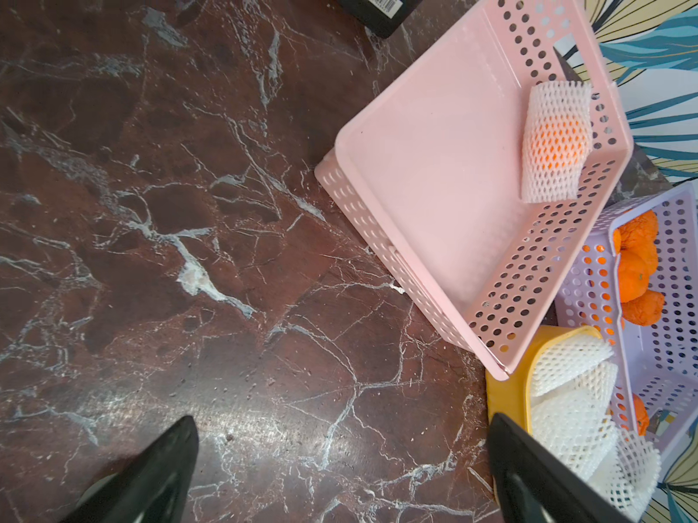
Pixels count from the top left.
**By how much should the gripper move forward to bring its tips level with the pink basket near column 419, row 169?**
In the pointing direction, the distance still to close between the jaws and the pink basket near column 419, row 169 is 0.272 metres.

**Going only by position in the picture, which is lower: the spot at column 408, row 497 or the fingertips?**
The spot at column 408, row 497 is lower in the picture.

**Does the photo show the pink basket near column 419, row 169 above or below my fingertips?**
In the photo, the pink basket near column 419, row 169 is above the fingertips.

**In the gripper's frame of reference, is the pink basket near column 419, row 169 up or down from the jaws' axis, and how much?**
The TCP, moving up or down in gripper coordinates to center on the pink basket near column 419, row 169, needs to go 0.025 metres up.

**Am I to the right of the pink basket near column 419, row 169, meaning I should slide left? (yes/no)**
No.

